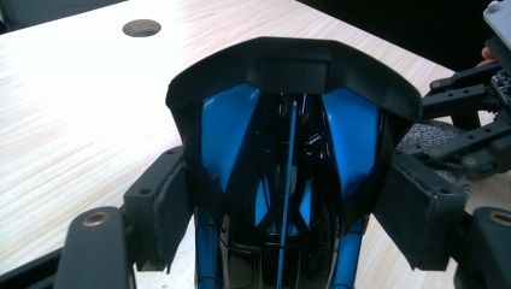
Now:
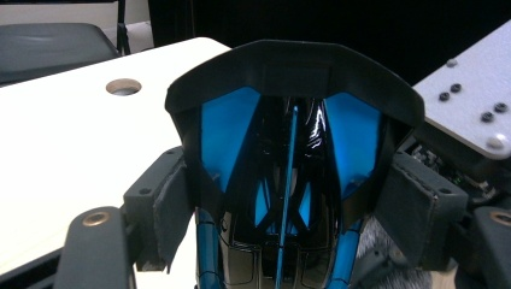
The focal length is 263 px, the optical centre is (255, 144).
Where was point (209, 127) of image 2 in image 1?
moved
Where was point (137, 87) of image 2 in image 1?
[157, 28]
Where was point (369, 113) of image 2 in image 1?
moved
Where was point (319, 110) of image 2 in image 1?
moved
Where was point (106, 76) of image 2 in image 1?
[122, 18]
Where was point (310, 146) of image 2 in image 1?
moved
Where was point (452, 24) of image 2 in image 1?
out of view
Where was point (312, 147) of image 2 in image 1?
moved
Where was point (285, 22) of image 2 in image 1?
out of view
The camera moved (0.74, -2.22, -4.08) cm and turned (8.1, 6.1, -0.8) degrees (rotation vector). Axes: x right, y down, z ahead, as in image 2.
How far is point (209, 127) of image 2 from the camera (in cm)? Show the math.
In image 1: it moved, so can't triangulate
Depth by eye ≈ 7.6 cm
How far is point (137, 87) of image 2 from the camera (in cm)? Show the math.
In image 1: (157, 28)
Lens distortion: small
Without the rotation = (157, 28) rotated by (-8.1, -6.1, 0.8) degrees = (131, 64)
Parallax in y = 64 - 87 = -23 px
Pixels from centre = 64 - 144 = -80 px
Depth = (focal length × move down - pixels from centre × move ahead) / parallax = (263 × (-2.22) - (-80) × (-4.08)) / (-23) = (-583.86 - 326.4) / (-23) = -910.26 / (-23) = 39.6 cm
